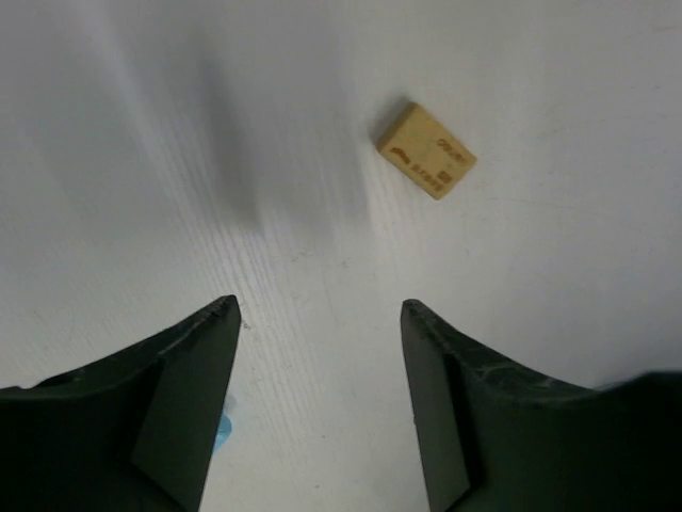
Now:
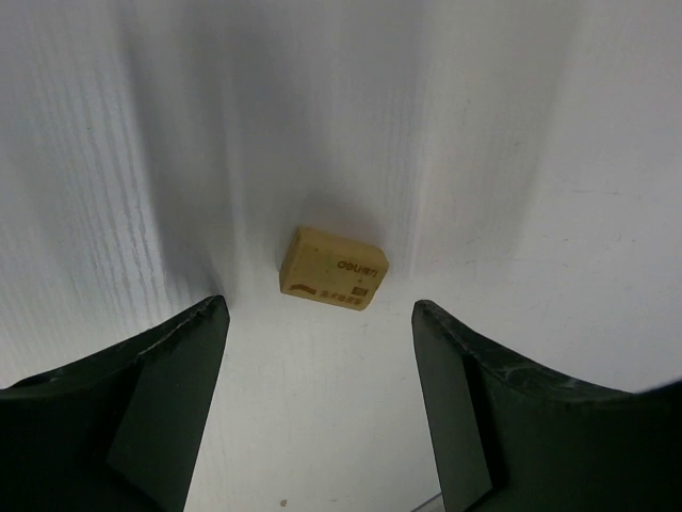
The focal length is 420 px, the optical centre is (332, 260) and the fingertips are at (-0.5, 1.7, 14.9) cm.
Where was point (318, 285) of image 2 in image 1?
[413, 156]
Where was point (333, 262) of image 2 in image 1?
[435, 137]
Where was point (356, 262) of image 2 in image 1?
[453, 145]
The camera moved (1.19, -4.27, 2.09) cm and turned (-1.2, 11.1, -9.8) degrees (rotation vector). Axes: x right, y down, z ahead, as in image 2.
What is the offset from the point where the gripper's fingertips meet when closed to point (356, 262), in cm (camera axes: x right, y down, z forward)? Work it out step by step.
Same point in image 1: (453, 145)
Lens distortion: small
Corrected for the turn = (453, 145) rotated by (1.2, -11.1, 9.8) degrees = (387, 155)
Parallax in y = 155 − 262 = -107 px
Pixels from centre = 155 − 260 = -105 px
Depth = (focal length × move down − pixels from centre × move ahead) ÷ parallax = (420 × (-4.27) − (-105) × 2.09) ÷ (-107) = (-1793.4 − (-219.45)) ÷ (-107) = -1573.95 ÷ (-107) = 14.7 cm
Right of the camera = (x − centre x) × depth ÷ focal length = (356 − 332) × 14.7 ÷ 420 = 0.8 cm
Down from the camera = (y − centre y) × depth ÷ focal length = (262 − 260) × 14.7 ÷ 420 = 0.1 cm
Offset = (right, down, depth) − fingertips = (0.8, 0.1, 14.7) − (-0.5, 1.7, 14.9) = (1.3, -1.6, -0.2) cm
Between the fingers? maybe
